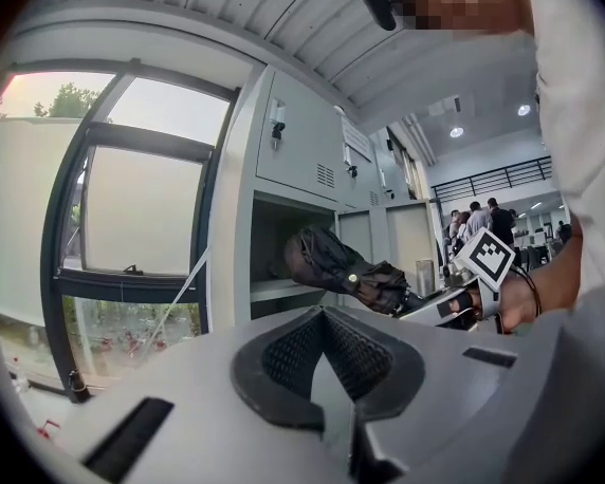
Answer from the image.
Please tell me the depth of the umbrella as seen from the camera. (in inches) Roughly is fine. It may not be in the frame, in which case answer 'NOT_FOUND'. ~9 inches
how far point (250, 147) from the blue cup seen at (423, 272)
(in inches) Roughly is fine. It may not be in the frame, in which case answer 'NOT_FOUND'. NOT_FOUND
